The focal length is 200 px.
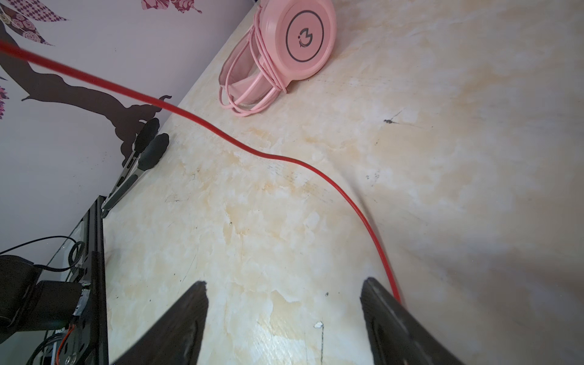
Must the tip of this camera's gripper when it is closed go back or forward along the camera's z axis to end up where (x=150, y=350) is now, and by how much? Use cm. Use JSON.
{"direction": "back", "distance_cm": 3.5}

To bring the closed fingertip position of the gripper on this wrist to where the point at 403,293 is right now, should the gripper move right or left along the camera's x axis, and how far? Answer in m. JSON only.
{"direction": "right", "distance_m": 0.083}

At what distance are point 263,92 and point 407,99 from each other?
184mm

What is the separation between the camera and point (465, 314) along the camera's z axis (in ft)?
0.40

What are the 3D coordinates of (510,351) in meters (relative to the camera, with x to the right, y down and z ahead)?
(0.118, 0.087, 0.107)

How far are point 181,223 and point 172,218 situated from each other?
0.101 feet

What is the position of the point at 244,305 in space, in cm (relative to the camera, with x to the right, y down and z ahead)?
(-3.8, 12.0, 19.8)

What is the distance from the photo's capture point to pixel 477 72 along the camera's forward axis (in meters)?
0.18

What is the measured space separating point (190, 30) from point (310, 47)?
48.2 cm

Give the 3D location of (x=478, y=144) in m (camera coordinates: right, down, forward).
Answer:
(0.147, -0.019, 0.153)

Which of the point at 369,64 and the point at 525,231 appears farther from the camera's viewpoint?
the point at 369,64

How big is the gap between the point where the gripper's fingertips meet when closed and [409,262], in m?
0.10

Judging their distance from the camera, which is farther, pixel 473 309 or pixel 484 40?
pixel 484 40

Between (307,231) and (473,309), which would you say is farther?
(307,231)

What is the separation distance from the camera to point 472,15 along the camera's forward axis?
0.20m

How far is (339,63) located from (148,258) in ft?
1.28

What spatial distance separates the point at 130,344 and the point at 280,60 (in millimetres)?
382

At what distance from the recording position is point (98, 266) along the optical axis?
0.39m

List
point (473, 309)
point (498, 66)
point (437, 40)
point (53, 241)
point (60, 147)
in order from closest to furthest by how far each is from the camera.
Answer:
point (473, 309) → point (498, 66) → point (437, 40) → point (60, 147) → point (53, 241)

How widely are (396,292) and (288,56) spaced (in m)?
0.26

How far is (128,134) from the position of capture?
572 millimetres

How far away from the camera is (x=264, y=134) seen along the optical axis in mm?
297

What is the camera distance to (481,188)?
142mm

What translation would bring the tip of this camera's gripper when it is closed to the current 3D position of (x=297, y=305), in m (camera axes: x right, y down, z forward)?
(0.013, 0.054, 0.078)

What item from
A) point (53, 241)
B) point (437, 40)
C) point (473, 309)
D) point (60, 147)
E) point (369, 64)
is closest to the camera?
point (473, 309)

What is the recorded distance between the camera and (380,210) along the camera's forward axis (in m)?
0.17

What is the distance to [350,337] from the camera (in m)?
0.14
